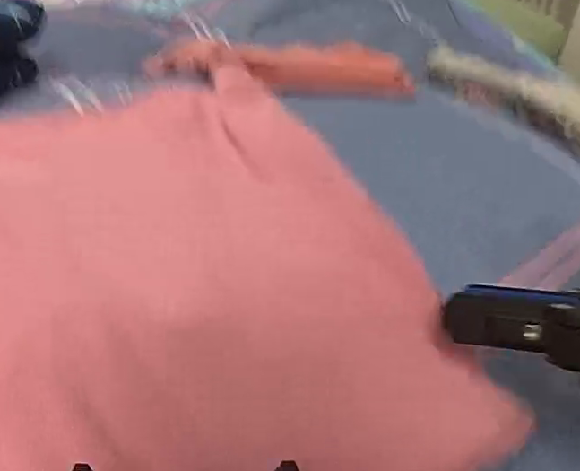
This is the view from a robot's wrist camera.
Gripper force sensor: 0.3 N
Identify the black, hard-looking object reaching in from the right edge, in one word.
Gripper
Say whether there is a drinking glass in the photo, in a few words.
No, there isn't.
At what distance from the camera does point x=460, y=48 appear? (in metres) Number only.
0.836
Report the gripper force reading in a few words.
0.3 N
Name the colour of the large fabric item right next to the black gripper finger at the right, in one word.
Pink
